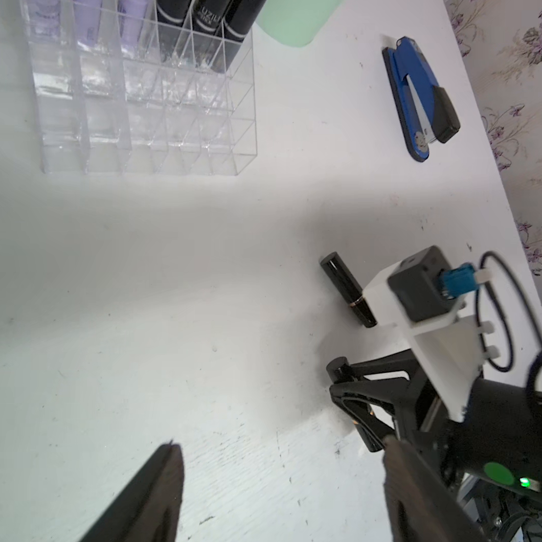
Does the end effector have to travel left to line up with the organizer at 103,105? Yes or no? Yes
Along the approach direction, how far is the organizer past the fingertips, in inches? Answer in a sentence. Moving straight along its axis, the tool tip reaches the level of the organizer after 8.5 inches.
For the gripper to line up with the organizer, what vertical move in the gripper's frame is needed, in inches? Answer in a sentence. For the arm to point straight at the organizer, its up/down shift in the gripper's own frame is 2.8 inches up.
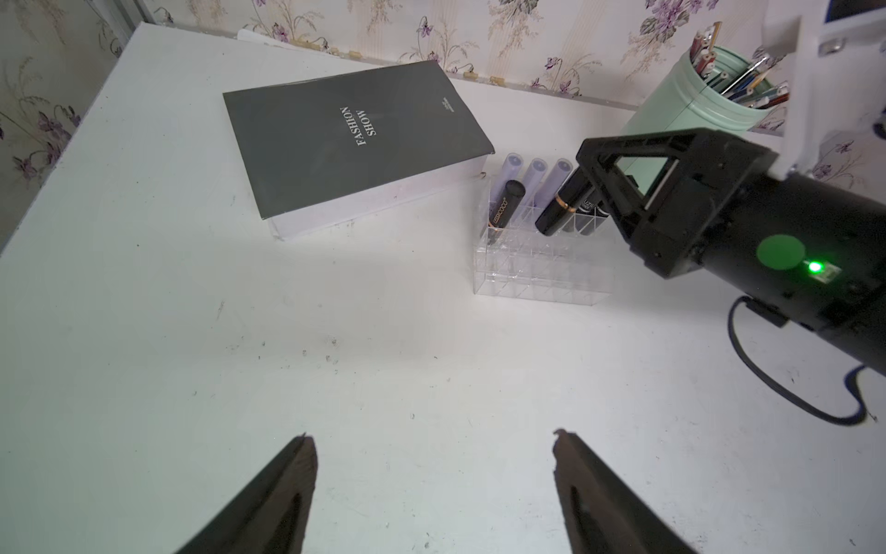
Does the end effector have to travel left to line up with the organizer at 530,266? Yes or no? No
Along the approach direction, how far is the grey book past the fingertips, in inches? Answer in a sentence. Moving straight along its axis, the tool tip reaches the level of the grey book after 12.1 inches.
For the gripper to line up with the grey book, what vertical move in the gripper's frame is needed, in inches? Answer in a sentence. For the arm to point straight at the grey book, its up/down shift in the gripper's own frame is 2.1 inches up.
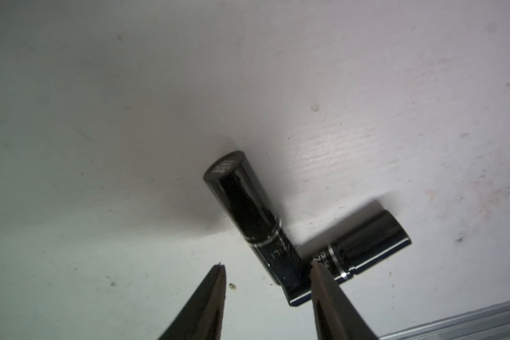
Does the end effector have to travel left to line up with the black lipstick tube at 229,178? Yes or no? Yes
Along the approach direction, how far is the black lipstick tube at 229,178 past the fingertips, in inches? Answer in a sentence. Moving straight along its axis, the tool tip reaches the level of the black lipstick tube at 229,178 after 0.2 inches.
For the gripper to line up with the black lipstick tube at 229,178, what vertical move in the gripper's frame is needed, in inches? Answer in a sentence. For the arm to point straight at the black lipstick tube at 229,178, its up/down shift in the gripper's own frame is 1.9 inches up.
